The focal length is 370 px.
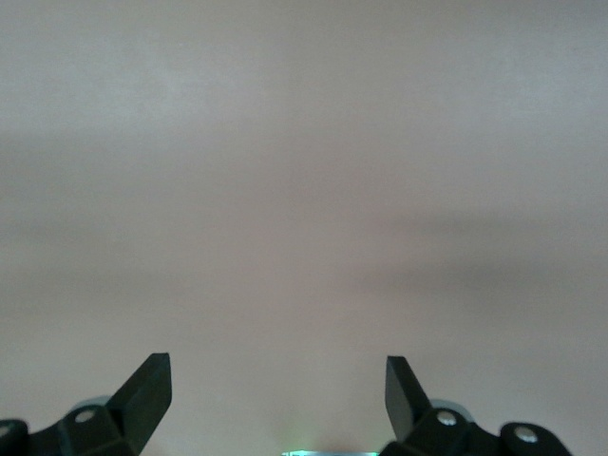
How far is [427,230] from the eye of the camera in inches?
22.11

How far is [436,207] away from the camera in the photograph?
1.815 feet

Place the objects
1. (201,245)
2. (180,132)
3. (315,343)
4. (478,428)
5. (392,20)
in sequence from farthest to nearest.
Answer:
(315,343), (201,245), (180,132), (392,20), (478,428)

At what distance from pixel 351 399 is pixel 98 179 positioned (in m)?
0.546

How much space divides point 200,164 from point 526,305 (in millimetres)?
558

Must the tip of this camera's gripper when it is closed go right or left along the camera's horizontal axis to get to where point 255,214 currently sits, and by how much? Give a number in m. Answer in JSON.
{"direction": "left", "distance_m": 0.067}

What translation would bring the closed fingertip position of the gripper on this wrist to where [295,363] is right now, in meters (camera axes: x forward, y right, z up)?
(0.457, -0.007, -0.167)

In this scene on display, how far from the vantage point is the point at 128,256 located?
579 millimetres

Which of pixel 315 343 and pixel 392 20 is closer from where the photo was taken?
pixel 392 20

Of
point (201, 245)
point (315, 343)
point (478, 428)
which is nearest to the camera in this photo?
point (478, 428)

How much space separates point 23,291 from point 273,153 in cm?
46.9

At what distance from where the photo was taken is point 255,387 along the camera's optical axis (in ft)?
2.080

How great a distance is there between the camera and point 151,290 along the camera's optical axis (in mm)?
592

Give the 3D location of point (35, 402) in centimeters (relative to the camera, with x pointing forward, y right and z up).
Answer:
(64.7, -48.1, -30.7)

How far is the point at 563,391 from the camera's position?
62.7 cm

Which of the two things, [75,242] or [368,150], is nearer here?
[368,150]

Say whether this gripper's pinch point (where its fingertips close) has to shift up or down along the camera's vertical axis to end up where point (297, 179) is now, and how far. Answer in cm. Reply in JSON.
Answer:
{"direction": "up", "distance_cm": 13.4}

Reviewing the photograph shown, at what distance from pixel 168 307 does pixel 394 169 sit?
419 millimetres

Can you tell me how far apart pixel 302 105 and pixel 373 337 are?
38.3 cm

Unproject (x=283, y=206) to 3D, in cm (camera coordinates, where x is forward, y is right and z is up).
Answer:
(55.6, -3.4, 3.4)

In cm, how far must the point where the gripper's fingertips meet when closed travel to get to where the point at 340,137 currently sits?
41.7

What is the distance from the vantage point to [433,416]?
10.5cm

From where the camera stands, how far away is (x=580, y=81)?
1.658 ft

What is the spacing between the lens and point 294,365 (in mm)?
622

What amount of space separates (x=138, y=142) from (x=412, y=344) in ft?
1.753

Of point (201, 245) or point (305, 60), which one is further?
point (201, 245)

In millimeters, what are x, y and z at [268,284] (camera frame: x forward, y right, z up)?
(587, -61, -88)
